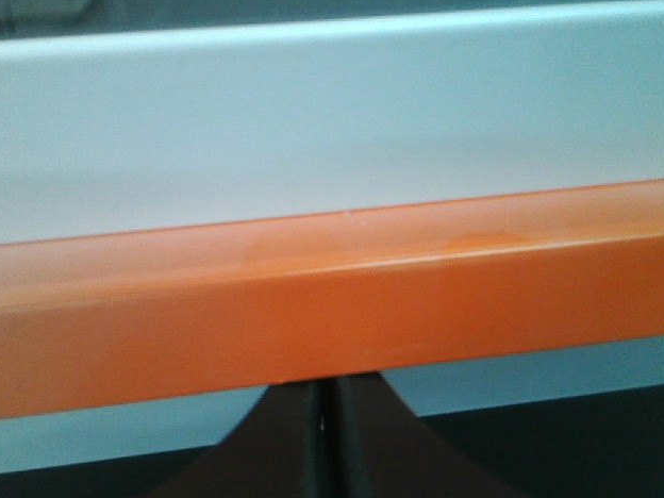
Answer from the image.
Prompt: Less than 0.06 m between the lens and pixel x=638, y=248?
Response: no

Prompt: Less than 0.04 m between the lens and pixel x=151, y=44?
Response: no

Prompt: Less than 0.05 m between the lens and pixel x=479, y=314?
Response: no

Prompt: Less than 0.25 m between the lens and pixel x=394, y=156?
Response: yes

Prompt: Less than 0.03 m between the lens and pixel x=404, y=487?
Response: no

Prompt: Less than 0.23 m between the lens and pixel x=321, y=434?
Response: yes

